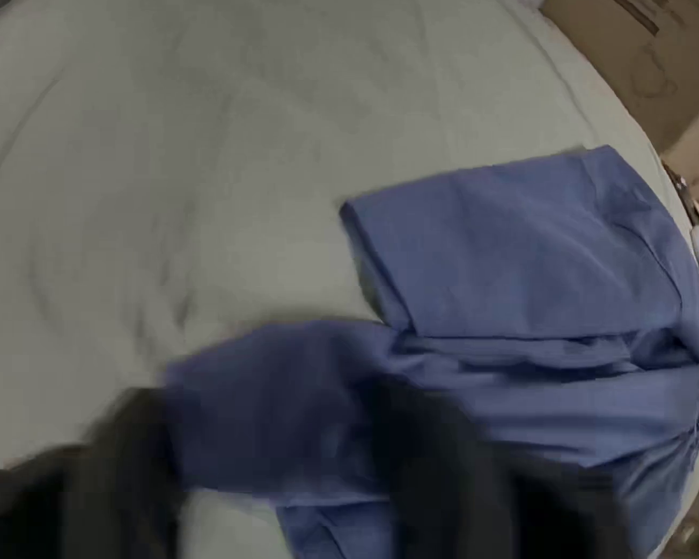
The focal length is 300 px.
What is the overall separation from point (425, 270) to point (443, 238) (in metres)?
0.020

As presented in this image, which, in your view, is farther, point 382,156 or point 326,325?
point 382,156

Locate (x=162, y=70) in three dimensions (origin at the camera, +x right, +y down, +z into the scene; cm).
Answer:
(-11.9, -14.0, 14.3)

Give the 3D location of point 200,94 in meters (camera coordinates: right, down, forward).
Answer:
(-0.084, -0.109, 0.141)

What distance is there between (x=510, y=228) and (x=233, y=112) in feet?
0.534

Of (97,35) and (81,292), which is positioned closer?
(81,292)

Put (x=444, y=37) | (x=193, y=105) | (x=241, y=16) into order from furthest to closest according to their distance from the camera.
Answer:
(x=444, y=37) > (x=241, y=16) > (x=193, y=105)

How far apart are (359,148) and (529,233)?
10.5cm

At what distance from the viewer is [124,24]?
0.157m

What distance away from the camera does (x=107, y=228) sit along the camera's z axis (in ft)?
0.342

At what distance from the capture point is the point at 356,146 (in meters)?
0.151

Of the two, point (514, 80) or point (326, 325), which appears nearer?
point (326, 325)

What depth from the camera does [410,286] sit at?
0.129 metres

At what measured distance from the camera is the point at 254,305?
112 millimetres

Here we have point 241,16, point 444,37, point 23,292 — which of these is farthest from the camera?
point 444,37

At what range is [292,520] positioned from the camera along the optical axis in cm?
9.0

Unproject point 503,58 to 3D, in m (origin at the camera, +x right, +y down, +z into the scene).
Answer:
(0.188, -0.236, 0.260)

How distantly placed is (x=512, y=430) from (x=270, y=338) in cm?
11.5

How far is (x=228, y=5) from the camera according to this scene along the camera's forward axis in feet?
0.621

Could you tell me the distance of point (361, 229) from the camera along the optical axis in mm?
133

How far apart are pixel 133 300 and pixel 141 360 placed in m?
0.024

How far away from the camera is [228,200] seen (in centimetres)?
12.3

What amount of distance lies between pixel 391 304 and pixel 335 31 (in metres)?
0.224
